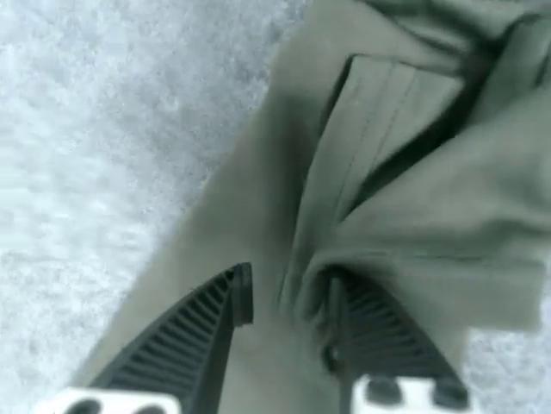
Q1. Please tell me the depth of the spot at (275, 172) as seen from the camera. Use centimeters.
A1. About 14 centimeters from the camera.

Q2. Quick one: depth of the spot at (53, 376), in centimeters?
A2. Depth: 18 centimeters.

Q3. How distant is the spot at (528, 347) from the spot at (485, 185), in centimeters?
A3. 7 centimeters or so.

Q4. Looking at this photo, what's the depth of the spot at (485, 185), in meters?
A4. The depth is 0.12 meters.

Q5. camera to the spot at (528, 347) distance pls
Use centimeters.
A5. I'd say 15 centimeters.

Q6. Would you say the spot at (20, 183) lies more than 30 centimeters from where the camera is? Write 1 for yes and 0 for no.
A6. 0

